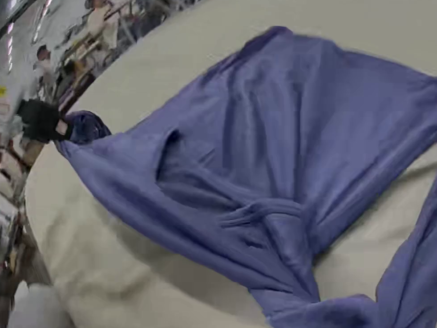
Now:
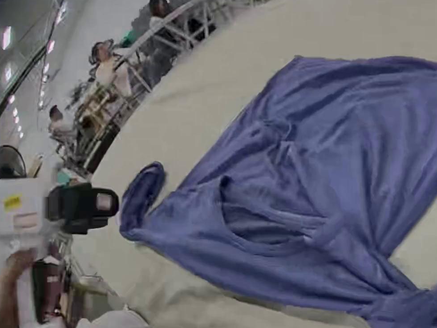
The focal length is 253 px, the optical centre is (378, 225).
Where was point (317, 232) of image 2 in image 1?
moved
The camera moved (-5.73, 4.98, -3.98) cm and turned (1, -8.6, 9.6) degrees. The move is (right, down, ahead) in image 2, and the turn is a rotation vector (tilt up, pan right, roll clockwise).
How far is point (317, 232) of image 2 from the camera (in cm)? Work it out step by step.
In image 1: it moved, so can't triangulate
Depth ≈ 24.9 cm
